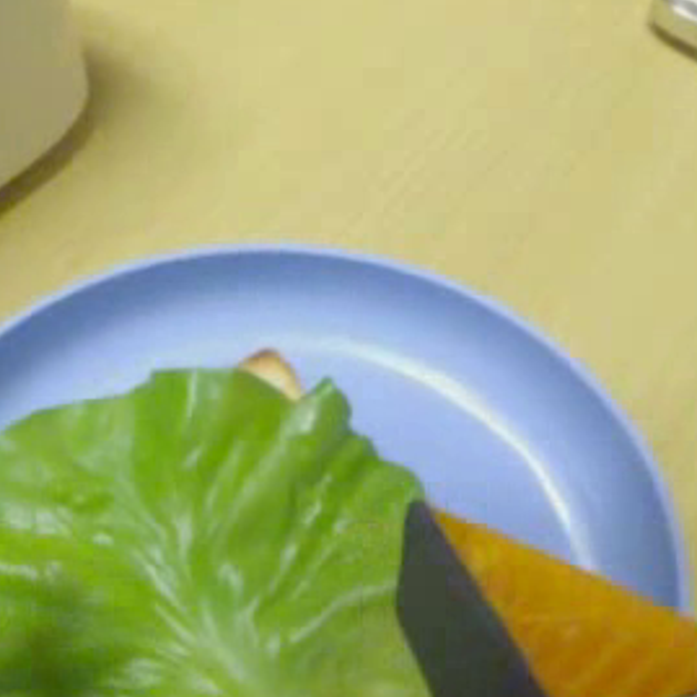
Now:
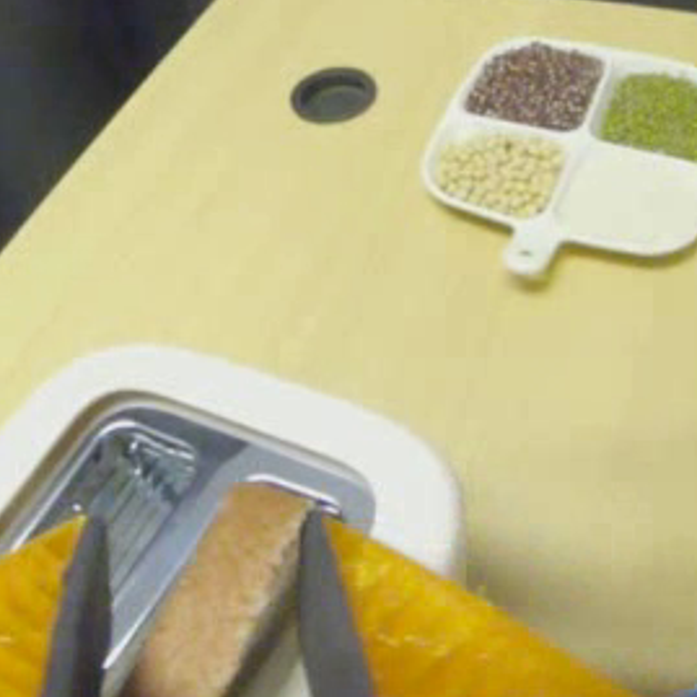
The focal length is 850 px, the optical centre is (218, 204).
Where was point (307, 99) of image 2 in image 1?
out of view
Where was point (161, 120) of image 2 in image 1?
out of view
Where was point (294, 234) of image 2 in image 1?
out of view
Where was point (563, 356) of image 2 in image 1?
out of view
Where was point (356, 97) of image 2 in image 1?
out of view
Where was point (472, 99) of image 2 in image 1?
out of view
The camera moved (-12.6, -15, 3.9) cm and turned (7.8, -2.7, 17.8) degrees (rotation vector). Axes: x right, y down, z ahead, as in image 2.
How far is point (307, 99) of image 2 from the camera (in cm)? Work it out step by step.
Same point in image 1: out of view, so can't triangulate
Depth ≈ 52.6 cm
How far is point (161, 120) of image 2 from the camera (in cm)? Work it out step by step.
Same point in image 1: out of view, so can't triangulate
Depth ≈ 54.6 cm
